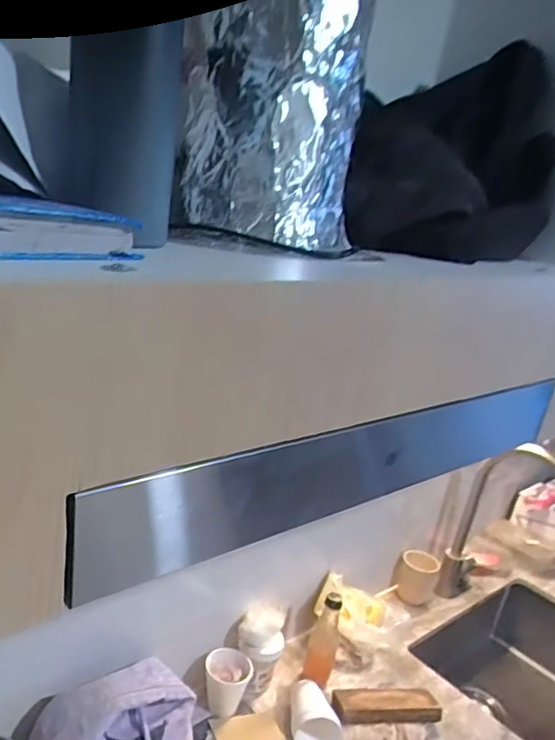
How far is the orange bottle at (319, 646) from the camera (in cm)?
103.1
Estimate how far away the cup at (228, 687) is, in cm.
96.5
